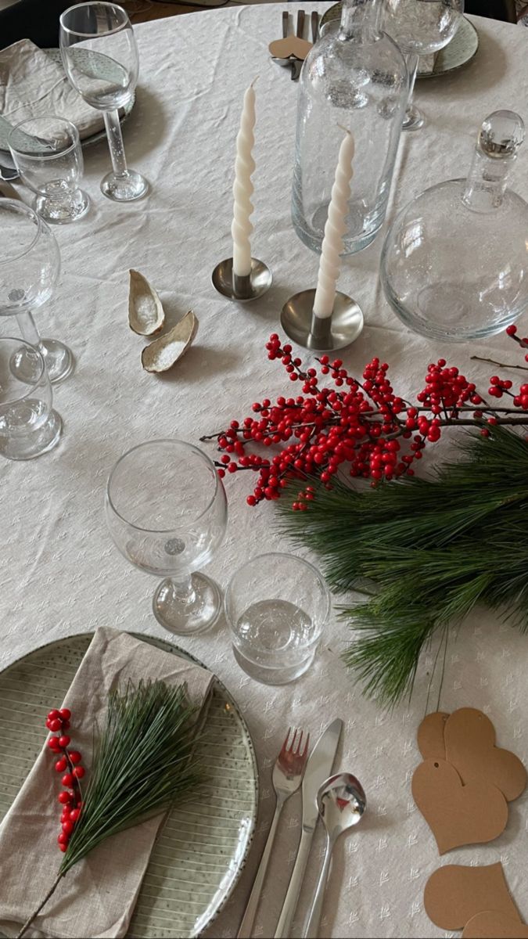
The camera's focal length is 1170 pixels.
### Now determine: the pine needle sprig seen at (136, 764) or the second white candle seen at (244, 188), which is farther from the camera?
The second white candle

### What's the camera depth reading for the empty wine glass seen at (171, 526)? (Unit: cm)
93cm

### Work out how far point (400, 766) is from the camera's viewpoint. (Unit: cm)
86cm

### What's the depth to the green ceramic plate seen at (444, 55)? (Unit: cm)
136cm

### how far away is the pine needle sprig seen at (136, 764) from the short tumbler glass seen at (276, 616)
(Unit: cm)
17cm

### How far into the scene is the ilex berry sprig seen at (69, 771), counting from the camera? (Unit: cm)
84cm

### How far apart, point to point, are the empty wine glass seen at (171, 526) and the green ceramic plate seen at (444, 55)? (Unit: cm)
74cm

